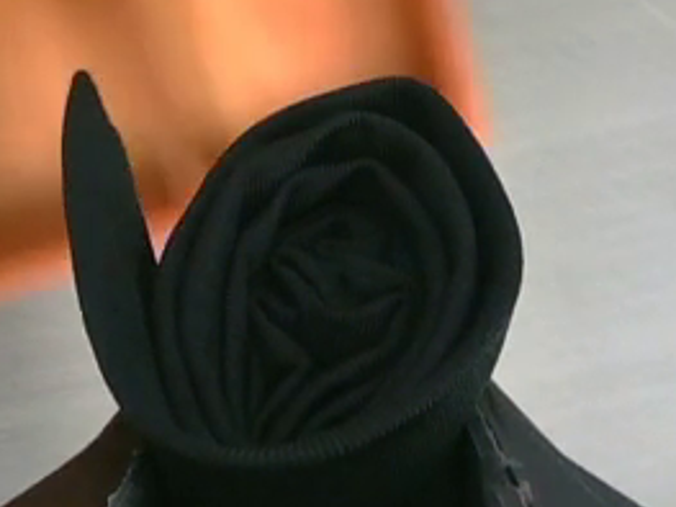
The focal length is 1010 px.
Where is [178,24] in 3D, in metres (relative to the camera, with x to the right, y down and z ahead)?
(-0.051, -0.073, 0.324)

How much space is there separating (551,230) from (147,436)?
0.277 metres

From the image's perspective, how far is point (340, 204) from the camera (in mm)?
138

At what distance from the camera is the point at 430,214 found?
13.4 cm

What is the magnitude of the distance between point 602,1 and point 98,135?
0.259 m

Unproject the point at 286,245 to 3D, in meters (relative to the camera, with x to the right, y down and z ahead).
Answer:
(-0.007, -0.001, 0.133)

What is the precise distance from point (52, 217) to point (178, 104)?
55mm

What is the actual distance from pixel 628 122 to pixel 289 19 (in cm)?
12.7

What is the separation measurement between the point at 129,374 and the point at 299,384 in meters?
0.020

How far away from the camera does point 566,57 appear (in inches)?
13.80

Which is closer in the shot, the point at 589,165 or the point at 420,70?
the point at 420,70

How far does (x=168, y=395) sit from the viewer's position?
11.7cm

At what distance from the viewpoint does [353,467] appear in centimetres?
10.8

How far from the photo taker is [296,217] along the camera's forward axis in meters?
0.136

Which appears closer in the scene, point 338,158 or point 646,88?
point 338,158

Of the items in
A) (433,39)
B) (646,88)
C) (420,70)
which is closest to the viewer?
(433,39)

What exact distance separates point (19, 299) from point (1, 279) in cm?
4.9

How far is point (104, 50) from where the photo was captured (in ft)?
1.062

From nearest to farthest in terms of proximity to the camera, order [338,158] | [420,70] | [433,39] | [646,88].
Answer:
[338,158]
[433,39]
[420,70]
[646,88]

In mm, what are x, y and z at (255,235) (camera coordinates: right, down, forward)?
(-11, -2, 131)

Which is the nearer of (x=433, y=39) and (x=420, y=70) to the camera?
(x=433, y=39)

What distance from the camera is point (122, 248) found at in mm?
127

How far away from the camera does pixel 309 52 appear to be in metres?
0.333
